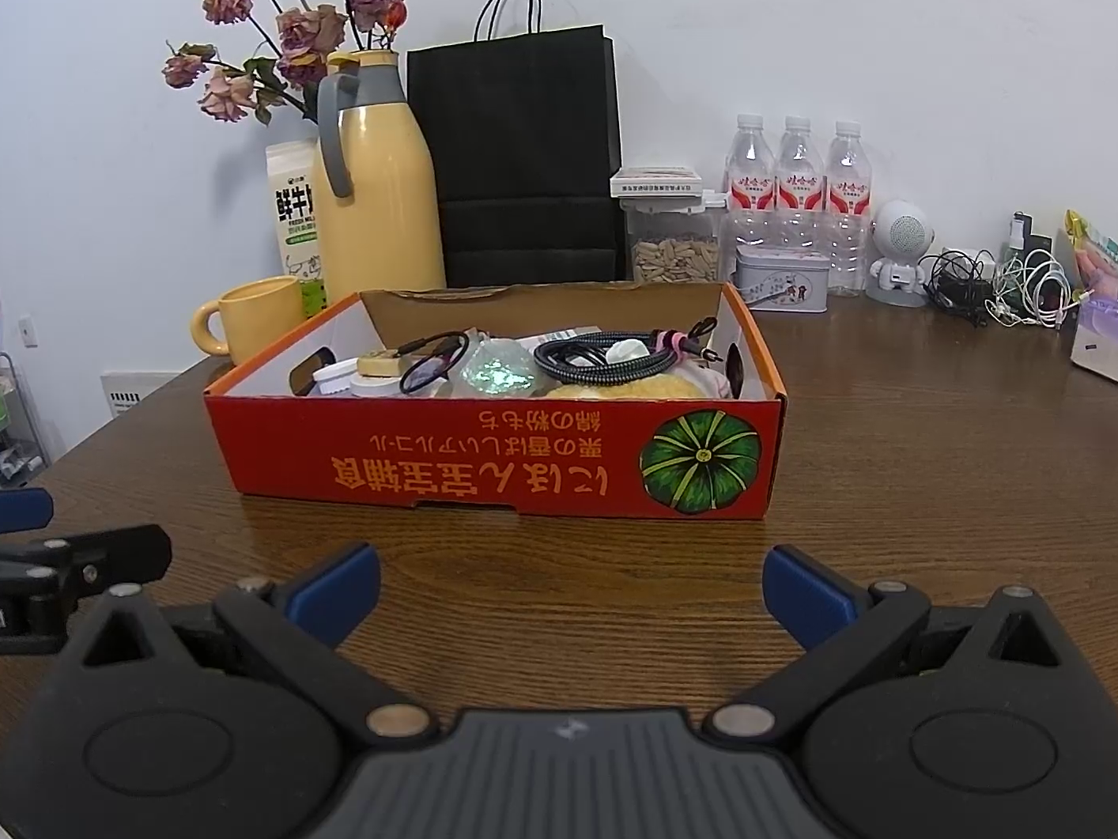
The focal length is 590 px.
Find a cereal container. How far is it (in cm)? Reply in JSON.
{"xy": [675, 232], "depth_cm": 62.7}
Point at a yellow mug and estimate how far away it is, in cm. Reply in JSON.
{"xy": [258, 311], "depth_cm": 53.3}
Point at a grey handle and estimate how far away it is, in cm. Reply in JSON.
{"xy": [328, 93], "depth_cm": 46.2}
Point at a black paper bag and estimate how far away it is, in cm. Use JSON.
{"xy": [517, 119], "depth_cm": 61.9}
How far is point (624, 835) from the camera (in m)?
0.040
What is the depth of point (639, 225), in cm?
63.3
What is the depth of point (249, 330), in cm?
53.7
